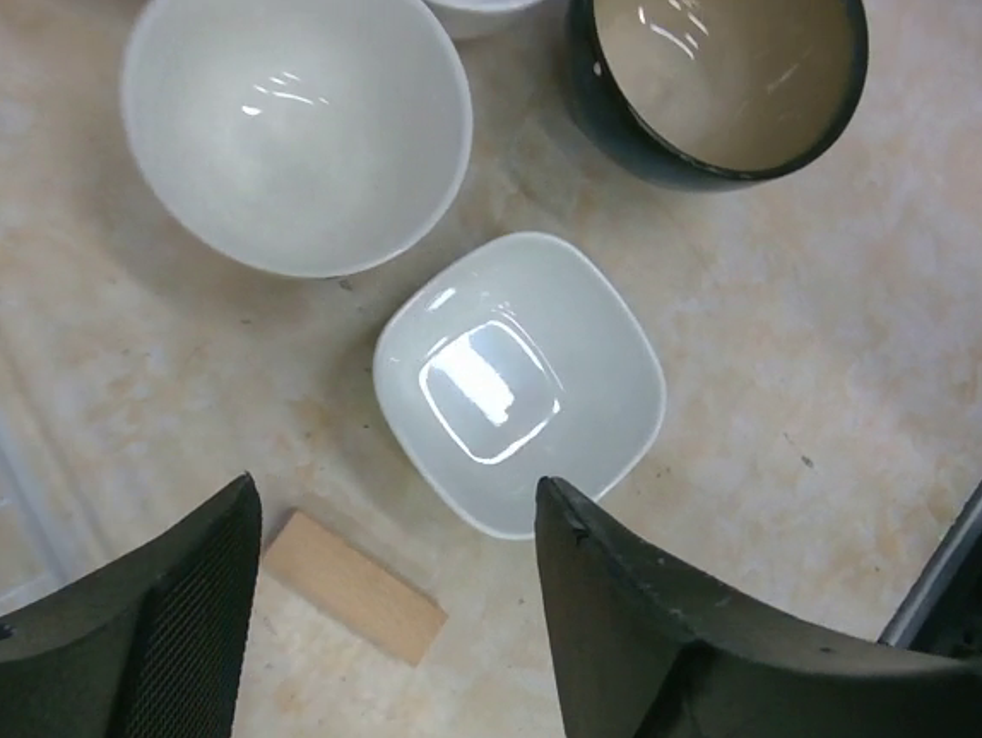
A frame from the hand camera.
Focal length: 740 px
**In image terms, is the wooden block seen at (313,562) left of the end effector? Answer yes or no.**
Yes

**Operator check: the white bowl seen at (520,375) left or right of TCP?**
Right

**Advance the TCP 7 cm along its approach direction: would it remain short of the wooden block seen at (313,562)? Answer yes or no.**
No

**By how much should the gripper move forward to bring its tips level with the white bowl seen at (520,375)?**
0.14 m

